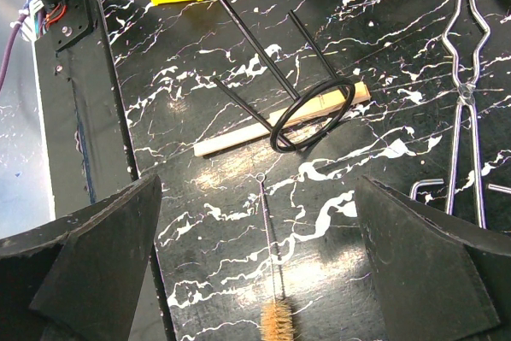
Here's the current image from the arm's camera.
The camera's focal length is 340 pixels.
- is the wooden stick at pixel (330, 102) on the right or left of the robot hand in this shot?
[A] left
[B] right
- B
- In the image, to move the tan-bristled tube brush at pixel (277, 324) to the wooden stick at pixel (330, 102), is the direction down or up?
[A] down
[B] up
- B
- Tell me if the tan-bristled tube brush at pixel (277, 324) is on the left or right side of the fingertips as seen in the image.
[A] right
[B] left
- A
